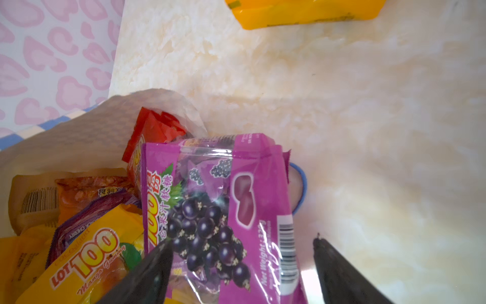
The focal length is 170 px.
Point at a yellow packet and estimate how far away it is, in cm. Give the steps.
Position in the image: (257, 14)
Endpoints: (234, 14), (377, 14)
Size in pixels = 377 - 234 = 143 px
Physical size ~ 12.8 cm
Distance = focal length * physical size / size in pixels = 170 * 12.8 / 143 = 15.2 cm
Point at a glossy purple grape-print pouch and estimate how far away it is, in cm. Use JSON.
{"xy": [216, 206], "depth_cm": 13.0}
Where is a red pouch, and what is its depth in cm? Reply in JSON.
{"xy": [157, 128], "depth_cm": 23.1}
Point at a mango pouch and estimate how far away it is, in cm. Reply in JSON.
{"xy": [97, 261], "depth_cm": 20.1}
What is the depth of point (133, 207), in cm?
23.9
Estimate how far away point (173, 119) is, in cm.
25.4
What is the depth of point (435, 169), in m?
0.125
